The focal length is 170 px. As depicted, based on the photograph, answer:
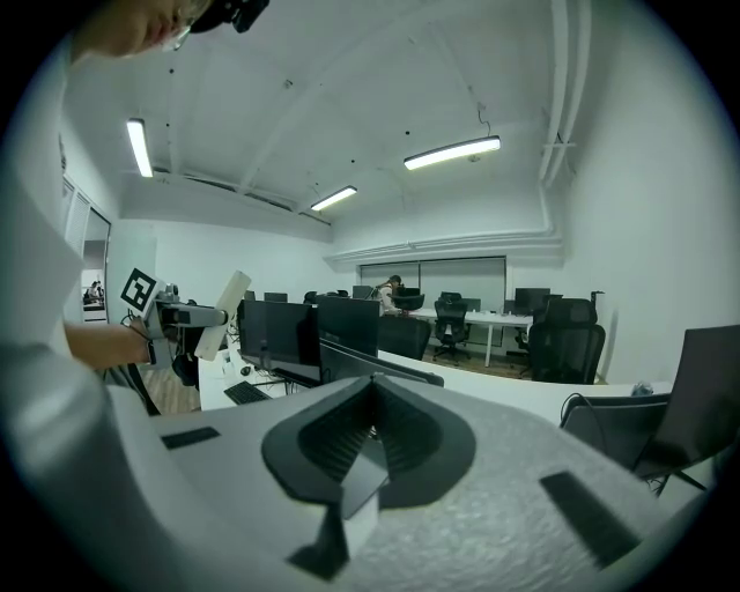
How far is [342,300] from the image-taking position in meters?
0.987

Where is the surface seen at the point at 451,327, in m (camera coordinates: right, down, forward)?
(1.292, 0.607, 2.650)

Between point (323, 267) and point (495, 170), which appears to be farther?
point (323, 267)

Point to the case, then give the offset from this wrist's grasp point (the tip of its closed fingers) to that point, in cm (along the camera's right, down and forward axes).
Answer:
(228, 300), offset (-24.1, -3.6, 14.5)

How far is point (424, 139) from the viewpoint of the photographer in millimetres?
2058

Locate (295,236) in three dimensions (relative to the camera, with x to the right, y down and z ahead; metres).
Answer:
(-2.091, -1.479, 4.432)

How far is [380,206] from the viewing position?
4106 mm

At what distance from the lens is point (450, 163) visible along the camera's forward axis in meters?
2.431

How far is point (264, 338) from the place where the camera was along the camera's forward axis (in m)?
0.782

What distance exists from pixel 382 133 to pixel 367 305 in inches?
105.07

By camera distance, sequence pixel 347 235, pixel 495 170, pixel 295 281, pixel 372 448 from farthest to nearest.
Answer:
1. pixel 347 235
2. pixel 295 281
3. pixel 495 170
4. pixel 372 448

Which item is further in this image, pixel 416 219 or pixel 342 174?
pixel 416 219

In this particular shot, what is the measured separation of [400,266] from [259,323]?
381.7 cm

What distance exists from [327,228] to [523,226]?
504.3 centimetres

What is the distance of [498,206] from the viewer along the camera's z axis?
249.8cm

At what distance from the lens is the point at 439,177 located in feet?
9.353

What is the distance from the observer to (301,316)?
677mm

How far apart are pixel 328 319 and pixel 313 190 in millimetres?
3822
